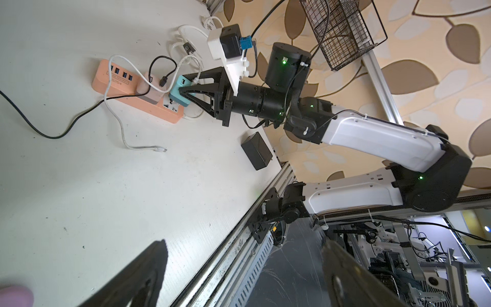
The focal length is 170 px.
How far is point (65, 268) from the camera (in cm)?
21.5
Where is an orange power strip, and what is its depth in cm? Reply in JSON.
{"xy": [125, 81], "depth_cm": 31.6}
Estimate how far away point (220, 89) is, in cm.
32.0
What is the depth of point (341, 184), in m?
0.40
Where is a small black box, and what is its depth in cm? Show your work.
Pixel: (256, 149)
Endpoints: (248, 136), (266, 166)
Apparent size = √((266 - 248)² + (166 - 136)²) = 35 px
Real size ≈ 10.6 cm
Depth = focal length · real size / apparent size = 170 · 10.6 / 35 = 51.5 cm
